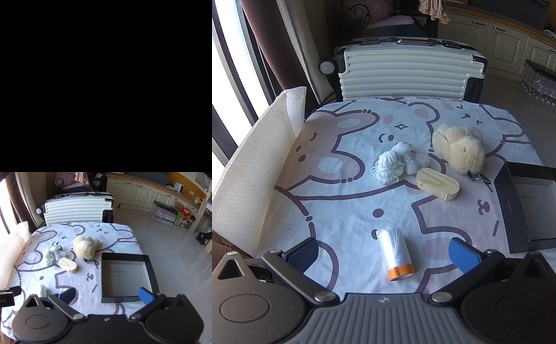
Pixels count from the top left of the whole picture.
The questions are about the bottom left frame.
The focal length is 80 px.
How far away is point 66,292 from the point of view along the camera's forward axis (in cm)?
9.9

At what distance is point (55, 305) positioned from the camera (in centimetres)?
6.3

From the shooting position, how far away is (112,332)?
40 millimetres

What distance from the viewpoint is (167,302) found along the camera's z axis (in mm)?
67

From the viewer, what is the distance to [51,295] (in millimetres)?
77

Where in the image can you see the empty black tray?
(151, 263)

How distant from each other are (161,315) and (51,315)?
3.46 inches

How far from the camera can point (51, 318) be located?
0.140 feet

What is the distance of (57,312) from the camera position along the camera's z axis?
5.1cm

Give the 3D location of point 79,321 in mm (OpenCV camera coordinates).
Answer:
(-21, 45, 48)

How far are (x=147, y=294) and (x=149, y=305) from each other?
3.2 centimetres

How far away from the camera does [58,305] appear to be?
2.40 inches

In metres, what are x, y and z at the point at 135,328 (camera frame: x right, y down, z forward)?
(0.019, 0.046, 0.041)

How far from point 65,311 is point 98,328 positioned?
32 mm
